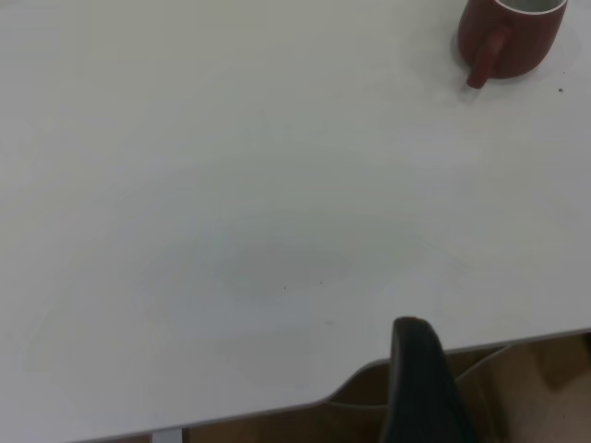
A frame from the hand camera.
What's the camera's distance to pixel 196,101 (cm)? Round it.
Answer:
57 cm
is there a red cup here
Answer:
yes
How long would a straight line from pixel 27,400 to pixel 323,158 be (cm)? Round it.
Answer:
32 cm
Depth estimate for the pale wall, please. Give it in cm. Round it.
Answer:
I can't tell, because I don't see any pale wall.
